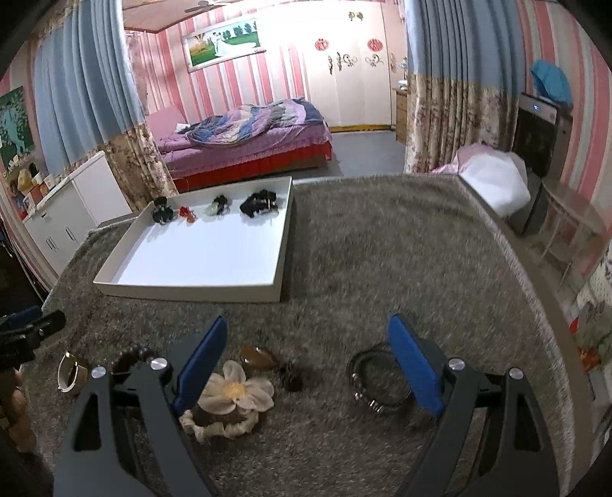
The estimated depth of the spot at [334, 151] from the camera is 261.2 cm.
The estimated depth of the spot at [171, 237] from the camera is 38.2 cm.
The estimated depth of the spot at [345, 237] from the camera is 32.6 cm.
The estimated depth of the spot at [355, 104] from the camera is 297.4 cm.
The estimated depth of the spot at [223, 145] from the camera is 194.4 cm.
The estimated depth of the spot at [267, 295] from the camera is 25.0 cm.
